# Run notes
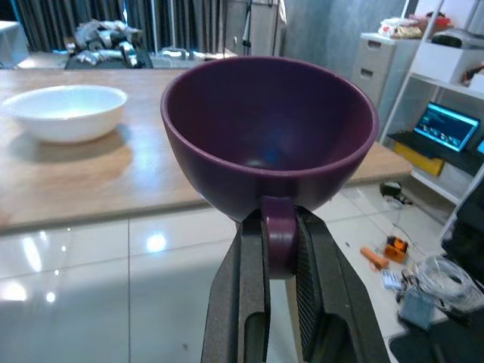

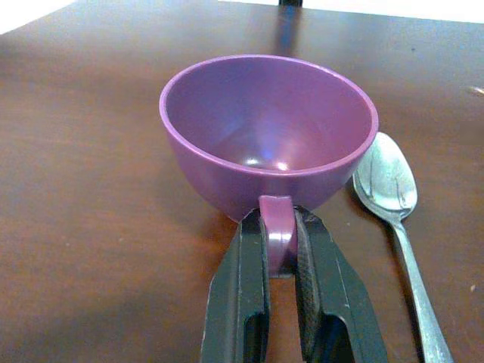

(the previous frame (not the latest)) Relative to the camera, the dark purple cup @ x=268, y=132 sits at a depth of 181 mm.
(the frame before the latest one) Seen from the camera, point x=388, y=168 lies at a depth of 450 mm.
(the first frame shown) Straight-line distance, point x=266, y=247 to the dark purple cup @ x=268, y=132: 110 mm.
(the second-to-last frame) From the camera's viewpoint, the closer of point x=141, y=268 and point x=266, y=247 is point x=266, y=247.
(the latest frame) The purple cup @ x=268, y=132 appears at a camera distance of 202 mm.
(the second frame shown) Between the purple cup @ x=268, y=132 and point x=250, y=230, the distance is 124 mm.
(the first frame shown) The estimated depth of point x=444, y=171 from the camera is 1286 mm.
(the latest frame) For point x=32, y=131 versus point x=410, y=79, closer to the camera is point x=32, y=131.
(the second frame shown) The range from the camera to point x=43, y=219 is 190 mm.
